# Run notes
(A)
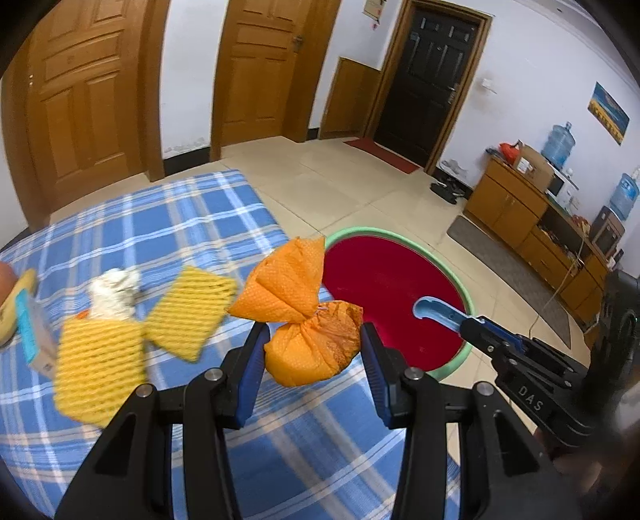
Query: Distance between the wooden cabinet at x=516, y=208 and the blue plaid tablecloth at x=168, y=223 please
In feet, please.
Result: 6.9
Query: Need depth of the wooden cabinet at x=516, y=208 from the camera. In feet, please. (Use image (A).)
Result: 4.6
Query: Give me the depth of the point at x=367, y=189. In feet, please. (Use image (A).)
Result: 5.5
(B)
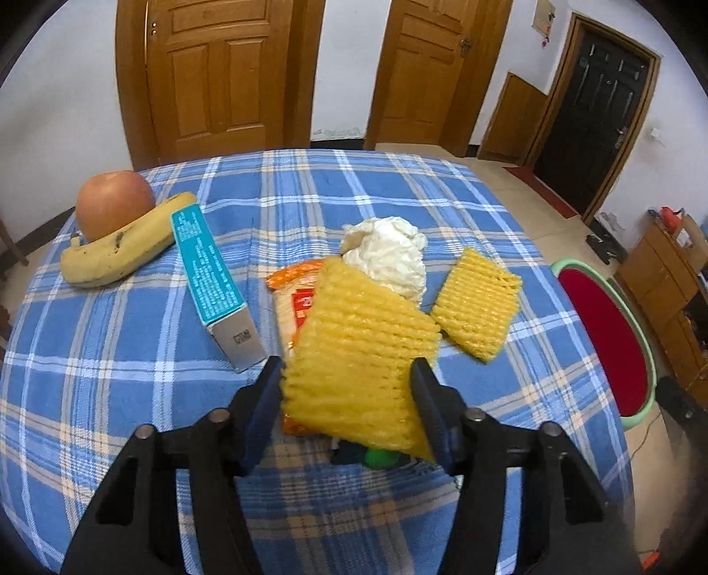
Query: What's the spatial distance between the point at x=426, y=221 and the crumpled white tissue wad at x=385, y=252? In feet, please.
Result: 0.4
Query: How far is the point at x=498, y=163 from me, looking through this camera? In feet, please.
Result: 6.9
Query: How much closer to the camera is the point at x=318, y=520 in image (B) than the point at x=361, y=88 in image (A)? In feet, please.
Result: 6.5
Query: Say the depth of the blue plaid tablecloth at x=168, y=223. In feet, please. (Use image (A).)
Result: 0.9
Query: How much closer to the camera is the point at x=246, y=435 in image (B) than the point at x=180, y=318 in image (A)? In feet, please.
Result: 0.4
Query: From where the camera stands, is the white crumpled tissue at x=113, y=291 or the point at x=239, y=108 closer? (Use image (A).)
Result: white crumpled tissue at x=113, y=291
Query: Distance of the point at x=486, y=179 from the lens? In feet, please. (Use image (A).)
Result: 5.0
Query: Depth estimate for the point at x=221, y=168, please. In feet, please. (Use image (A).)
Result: 4.9
